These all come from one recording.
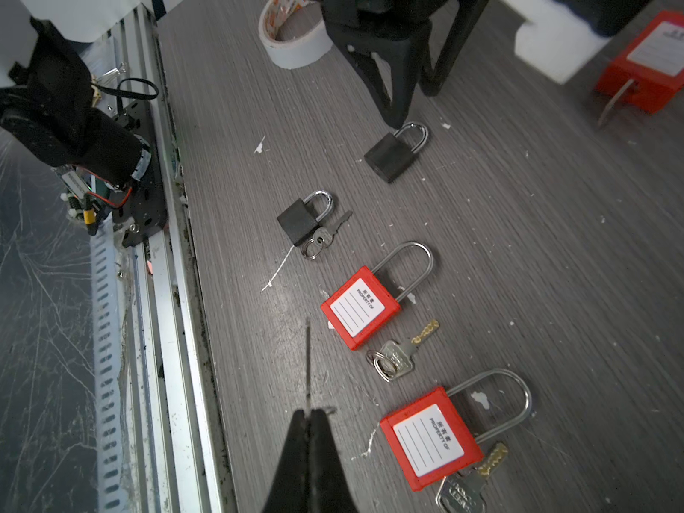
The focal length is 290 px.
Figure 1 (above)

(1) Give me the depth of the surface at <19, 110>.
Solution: 21 centimeters
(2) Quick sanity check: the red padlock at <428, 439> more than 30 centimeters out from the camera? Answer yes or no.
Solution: no
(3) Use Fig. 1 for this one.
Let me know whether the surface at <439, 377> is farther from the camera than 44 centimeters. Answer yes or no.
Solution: no
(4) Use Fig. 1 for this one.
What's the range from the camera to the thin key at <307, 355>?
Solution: 23 centimeters
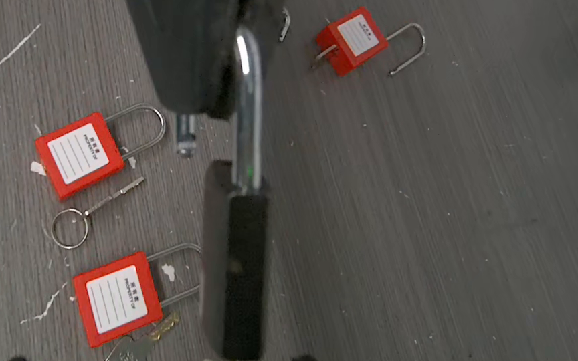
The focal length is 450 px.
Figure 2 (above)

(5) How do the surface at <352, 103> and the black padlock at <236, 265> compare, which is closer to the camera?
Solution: the black padlock at <236, 265>
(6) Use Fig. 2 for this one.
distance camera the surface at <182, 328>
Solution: 29 centimeters
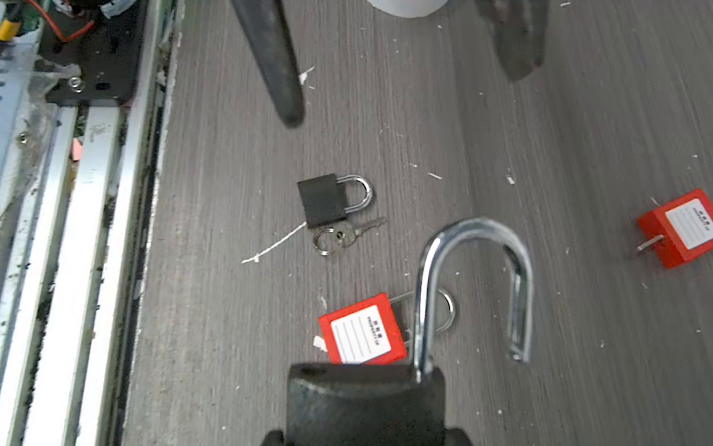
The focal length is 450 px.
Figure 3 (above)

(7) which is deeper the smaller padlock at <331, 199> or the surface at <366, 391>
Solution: the smaller padlock at <331, 199>
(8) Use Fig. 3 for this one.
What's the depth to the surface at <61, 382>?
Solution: 28 centimeters
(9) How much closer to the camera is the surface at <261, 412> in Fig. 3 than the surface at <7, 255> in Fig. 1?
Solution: 8 centimeters
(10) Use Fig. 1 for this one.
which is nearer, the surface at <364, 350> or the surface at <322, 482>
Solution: the surface at <322, 482>
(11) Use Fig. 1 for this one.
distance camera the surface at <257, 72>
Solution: 33 centimeters
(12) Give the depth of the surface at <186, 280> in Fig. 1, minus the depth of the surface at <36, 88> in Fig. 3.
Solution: -5 centimeters
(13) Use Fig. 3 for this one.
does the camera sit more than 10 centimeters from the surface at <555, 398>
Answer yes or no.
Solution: yes
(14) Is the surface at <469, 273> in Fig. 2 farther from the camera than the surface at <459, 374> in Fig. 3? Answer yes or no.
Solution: yes
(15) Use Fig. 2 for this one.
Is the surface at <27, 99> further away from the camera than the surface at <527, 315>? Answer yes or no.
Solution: no
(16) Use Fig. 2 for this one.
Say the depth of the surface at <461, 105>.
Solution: 46 centimeters
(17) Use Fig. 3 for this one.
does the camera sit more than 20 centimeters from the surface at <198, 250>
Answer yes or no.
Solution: yes
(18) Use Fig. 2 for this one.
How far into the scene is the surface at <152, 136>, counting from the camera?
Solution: 30 centimeters
